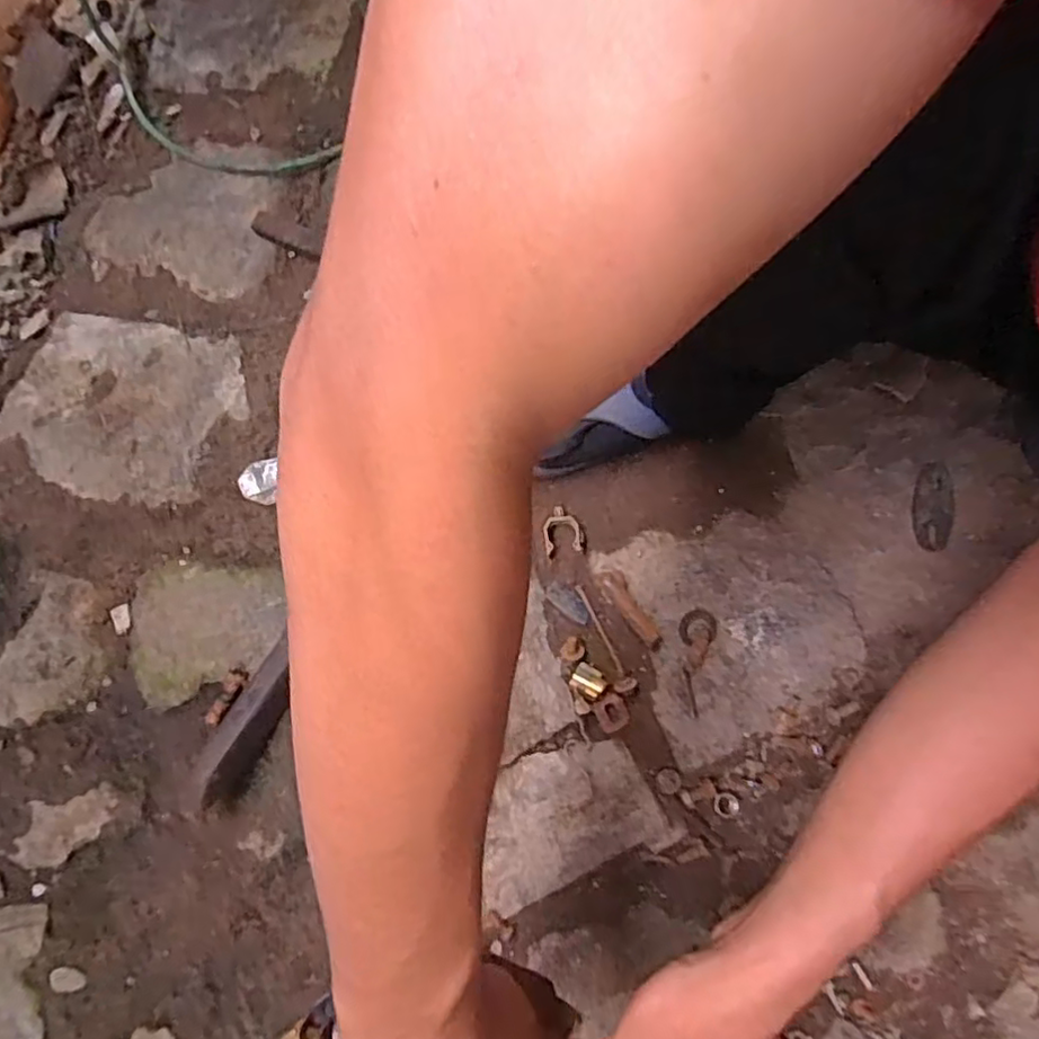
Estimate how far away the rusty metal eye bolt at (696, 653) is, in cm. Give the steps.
Edge pixels: (696, 608), (696, 718)
True size: about 8.1 cm
Apparent size = 718 - 608 = 110 px
Focal length: about 710 px
Distance = focal length * true size / apparent size = 710 * 8.1 / 110 = 52.3 cm
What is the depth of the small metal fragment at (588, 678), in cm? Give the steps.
Edge pixels: (573, 669), (604, 693)
True size: about 2.8 cm
Apparent size = sqrt((604 - 573)^2 + (693 - 669)^2) = 39 px
Distance = focal length * true size / apparent size = 710 * 2.8 / 39 = 51.0 cm
